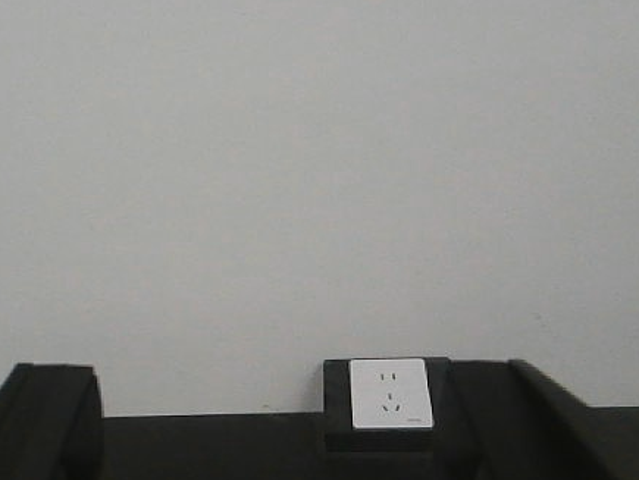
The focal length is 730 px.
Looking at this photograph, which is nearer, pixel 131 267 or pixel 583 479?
pixel 583 479

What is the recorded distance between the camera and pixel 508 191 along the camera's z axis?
80.8 centimetres

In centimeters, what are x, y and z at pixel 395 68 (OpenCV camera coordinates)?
(8.1, -18.2, 77.3)

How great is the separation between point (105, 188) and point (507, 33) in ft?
1.53

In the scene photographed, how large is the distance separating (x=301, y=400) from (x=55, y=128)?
0.43 metres

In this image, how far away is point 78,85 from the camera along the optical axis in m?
0.78

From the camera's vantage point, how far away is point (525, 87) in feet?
2.55

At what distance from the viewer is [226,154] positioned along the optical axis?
799 mm

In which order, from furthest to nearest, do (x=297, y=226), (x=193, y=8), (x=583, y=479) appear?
(x=297, y=226)
(x=193, y=8)
(x=583, y=479)

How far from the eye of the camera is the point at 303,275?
0.84 meters

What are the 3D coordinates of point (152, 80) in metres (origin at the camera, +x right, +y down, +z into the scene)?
(-0.182, -0.175, 0.777)

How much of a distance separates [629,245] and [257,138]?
421mm

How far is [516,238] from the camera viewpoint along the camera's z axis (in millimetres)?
822

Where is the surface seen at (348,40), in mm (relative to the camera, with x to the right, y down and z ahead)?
(31, -211, 765)

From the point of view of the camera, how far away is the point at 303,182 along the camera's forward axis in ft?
2.65

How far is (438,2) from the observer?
755 mm

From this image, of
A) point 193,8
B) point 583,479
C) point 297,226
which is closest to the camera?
point 583,479

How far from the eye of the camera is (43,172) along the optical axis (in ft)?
2.64

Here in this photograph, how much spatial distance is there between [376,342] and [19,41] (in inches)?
20.58

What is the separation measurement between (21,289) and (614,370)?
2.278 ft

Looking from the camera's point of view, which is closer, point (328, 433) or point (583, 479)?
point (583, 479)

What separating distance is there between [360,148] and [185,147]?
0.634ft

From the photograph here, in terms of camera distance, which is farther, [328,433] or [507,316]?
[507,316]
